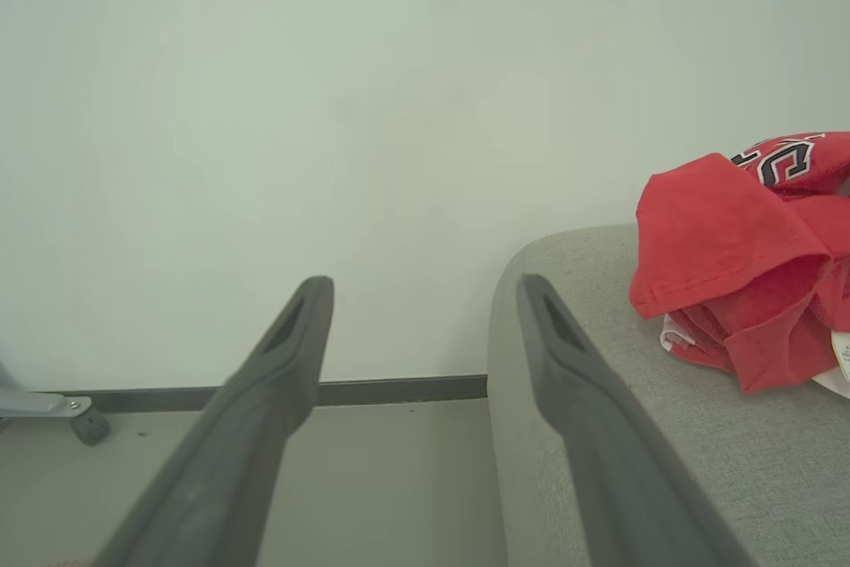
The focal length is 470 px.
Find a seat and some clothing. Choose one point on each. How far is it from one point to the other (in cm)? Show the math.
Seat: pixel (839, 483), depth ≈ 24.1 cm
Clothing: pixel (820, 261), depth ≈ 24.1 cm
Difference across the image ≈ 12.0 cm
Depth difference = 24.1 - 24.1 = 0.0 cm
Total distance = √(difference across the image² + depth difference²) = √(12.0² + 0.0²) = 12.0 cm
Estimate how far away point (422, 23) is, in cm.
54.3
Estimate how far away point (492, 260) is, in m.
0.692
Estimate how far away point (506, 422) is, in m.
0.480
